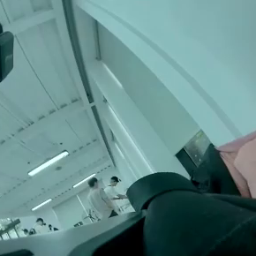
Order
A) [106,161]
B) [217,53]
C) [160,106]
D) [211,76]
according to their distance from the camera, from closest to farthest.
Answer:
[217,53]
[211,76]
[160,106]
[106,161]

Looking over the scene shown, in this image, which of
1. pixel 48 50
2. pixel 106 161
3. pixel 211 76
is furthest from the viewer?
pixel 106 161

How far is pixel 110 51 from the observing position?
59.28 inches

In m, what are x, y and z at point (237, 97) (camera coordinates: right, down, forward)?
(0.297, -0.095, 0.295)

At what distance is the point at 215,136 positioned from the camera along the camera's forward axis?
395 millimetres

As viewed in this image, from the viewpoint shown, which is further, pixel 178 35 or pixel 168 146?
pixel 168 146

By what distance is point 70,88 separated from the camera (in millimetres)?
2536

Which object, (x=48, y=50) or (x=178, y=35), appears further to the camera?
(x=48, y=50)

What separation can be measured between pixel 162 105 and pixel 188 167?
2.202ft

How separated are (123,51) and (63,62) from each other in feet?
4.169

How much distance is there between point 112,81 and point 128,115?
0.541 m

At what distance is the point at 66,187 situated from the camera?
5278mm

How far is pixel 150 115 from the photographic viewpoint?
1.313 meters

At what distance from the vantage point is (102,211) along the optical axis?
2599 millimetres

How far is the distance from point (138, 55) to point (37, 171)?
13.665 feet

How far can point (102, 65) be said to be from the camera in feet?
6.030

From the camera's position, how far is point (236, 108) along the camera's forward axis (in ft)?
1.017

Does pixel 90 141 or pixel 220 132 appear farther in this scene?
pixel 90 141

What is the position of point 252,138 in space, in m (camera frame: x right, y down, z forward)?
(0.328, 0.018, 0.262)

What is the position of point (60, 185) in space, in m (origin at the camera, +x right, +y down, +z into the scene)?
(-3.014, 2.405, 5.291)

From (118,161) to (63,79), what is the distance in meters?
3.315

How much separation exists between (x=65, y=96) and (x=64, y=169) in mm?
3369

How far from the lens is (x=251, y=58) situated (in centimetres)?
22.2
